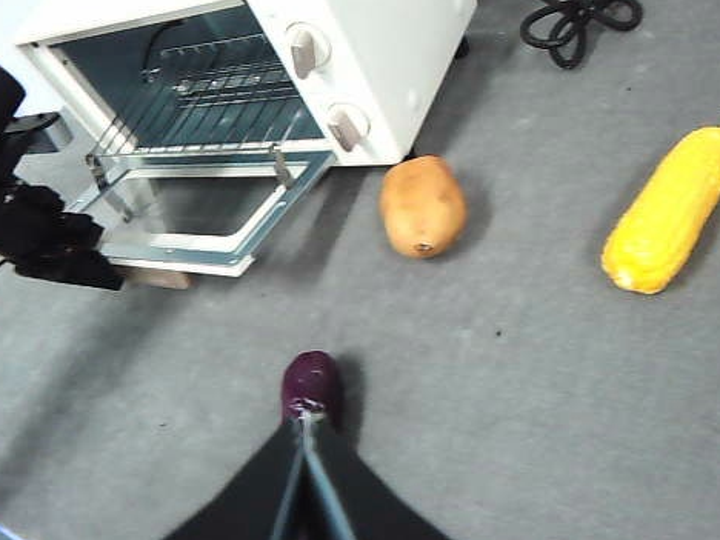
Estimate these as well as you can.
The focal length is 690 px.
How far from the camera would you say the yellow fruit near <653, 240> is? 421 mm
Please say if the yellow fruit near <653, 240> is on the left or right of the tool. right
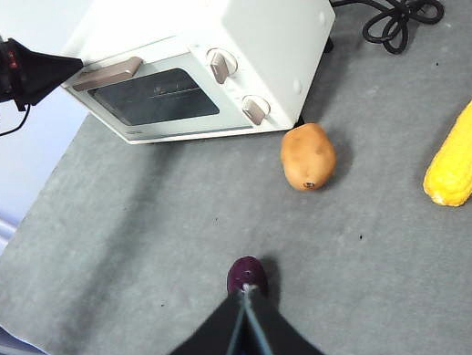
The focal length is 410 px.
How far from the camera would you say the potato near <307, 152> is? 465 mm
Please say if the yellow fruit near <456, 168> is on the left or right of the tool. right
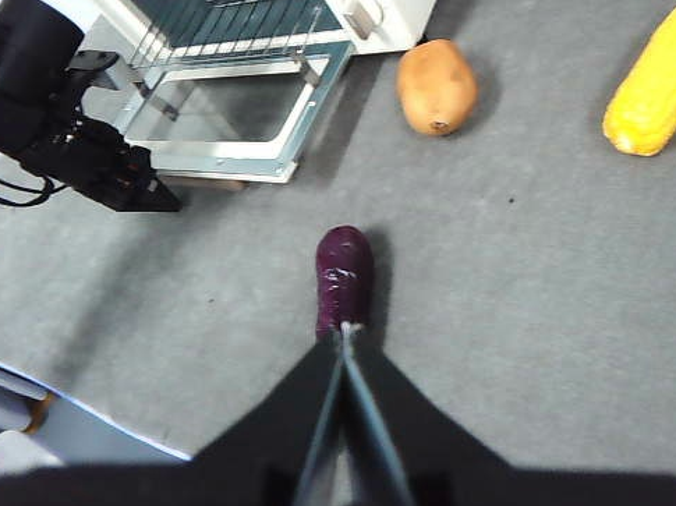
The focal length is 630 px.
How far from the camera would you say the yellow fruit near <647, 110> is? 411 mm
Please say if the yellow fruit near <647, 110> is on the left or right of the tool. right
